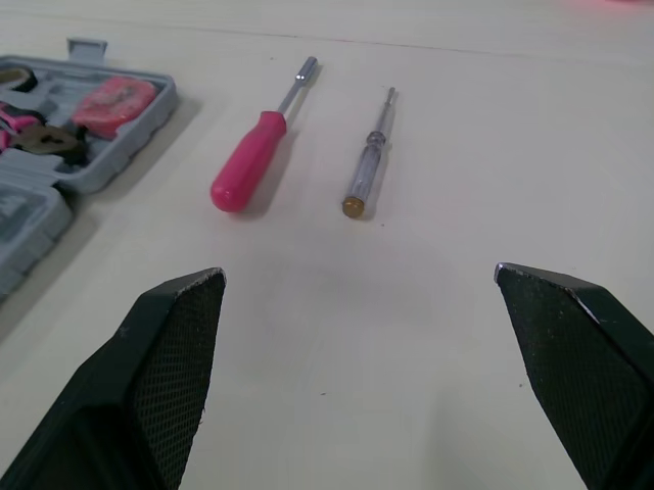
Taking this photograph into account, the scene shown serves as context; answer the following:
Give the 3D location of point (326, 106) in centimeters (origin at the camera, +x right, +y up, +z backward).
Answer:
(-0.1, 10.2, -29.6)

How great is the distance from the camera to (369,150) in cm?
25.8

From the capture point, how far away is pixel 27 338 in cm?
20.3

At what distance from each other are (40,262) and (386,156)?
8.50 inches

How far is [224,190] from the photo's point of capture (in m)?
0.237

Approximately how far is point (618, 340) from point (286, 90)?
29.5 centimetres

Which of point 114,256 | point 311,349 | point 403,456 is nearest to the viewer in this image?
point 403,456

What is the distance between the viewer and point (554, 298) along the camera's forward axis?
78mm

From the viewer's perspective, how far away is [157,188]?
0.263 m

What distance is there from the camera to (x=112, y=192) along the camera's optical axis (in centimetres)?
26.3

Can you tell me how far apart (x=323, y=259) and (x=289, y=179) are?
66 mm

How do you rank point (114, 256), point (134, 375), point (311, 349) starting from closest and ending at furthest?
point (134, 375), point (311, 349), point (114, 256)

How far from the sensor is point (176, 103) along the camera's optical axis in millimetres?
318

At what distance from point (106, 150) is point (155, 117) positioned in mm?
50

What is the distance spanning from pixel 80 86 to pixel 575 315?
0.400 meters

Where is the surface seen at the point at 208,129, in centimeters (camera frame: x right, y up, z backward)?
(-8.7, 8.6, -29.6)

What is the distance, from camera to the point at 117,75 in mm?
342

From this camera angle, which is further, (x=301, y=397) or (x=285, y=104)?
(x=285, y=104)

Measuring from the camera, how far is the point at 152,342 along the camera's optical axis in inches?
2.46

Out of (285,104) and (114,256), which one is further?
(285,104)

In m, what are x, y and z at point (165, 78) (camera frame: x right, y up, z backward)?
(-0.129, 0.134, -0.321)

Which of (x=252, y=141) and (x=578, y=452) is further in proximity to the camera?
(x=252, y=141)

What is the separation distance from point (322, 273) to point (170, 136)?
0.169 metres
